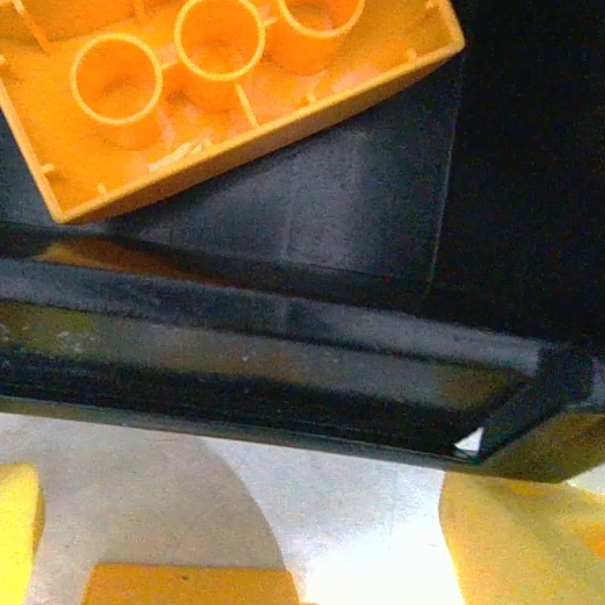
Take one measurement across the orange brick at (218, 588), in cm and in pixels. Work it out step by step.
Actual span ≈ 3.9 cm
Opposite edges: (86, 588), (295, 588)
Span in pixels = 295 - 86 = 209 px
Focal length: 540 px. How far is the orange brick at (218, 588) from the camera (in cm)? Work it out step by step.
Distance from the camera = focal length * actual span / span in pixels = 540 * 3.9 / 209 = 10.1 cm
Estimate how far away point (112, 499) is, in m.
0.102
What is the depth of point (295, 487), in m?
0.105
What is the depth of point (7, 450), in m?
0.101
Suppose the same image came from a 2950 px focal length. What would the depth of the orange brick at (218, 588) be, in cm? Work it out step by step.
Distance from the camera = focal length * actual span / span in pixels = 2950 * 3.9 / 209 = 55.0 cm
